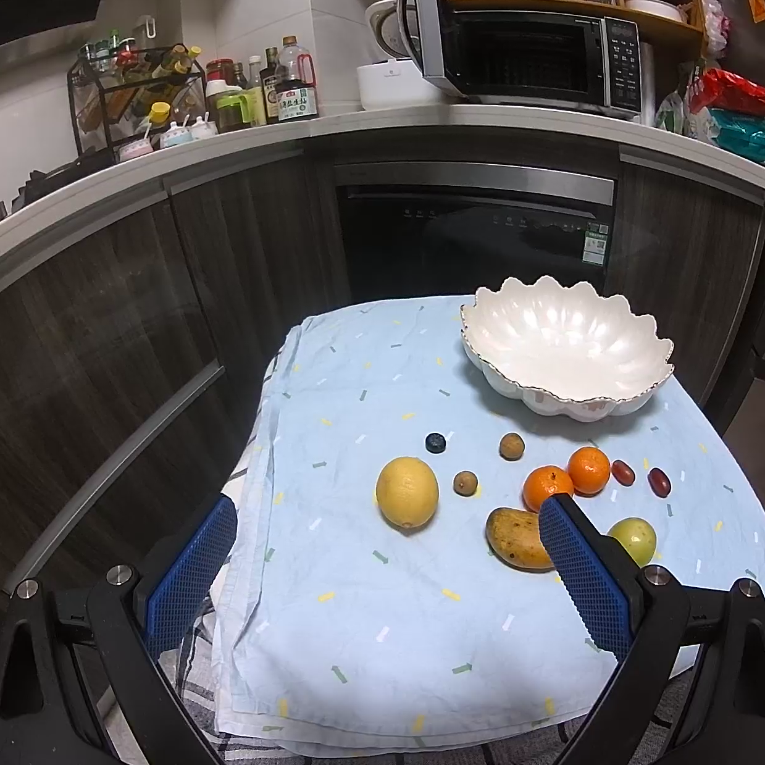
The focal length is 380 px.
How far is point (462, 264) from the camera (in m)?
0.758
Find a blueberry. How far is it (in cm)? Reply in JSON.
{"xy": [435, 443], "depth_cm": 38.4}
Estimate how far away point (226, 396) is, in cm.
69.3
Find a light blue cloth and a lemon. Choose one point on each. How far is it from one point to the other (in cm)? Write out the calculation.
Light blue cloth: pixel (379, 618), depth: about 25.5 cm
Lemon: pixel (407, 492), depth: about 29.7 cm
Offset in the image plane: about 9.6 cm
Depth offset = 29.7 - 25.5 = 4.2 cm
Total distance = sqrt(offset in the image plane^2 + depth offset^2) = sqrt(9.6^2 + 4.2^2) = 10.5 cm
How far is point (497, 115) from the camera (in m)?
0.504
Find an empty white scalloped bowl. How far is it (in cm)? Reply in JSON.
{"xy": [566, 345], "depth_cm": 50.2}
